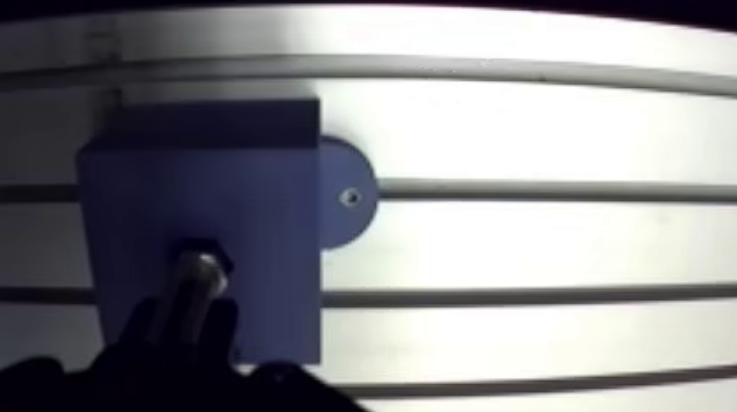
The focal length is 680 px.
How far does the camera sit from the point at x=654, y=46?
25.8 cm
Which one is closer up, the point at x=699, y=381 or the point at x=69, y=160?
the point at x=69, y=160
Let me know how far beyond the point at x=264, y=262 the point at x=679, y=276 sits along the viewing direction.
9.1 cm
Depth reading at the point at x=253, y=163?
19.5 cm
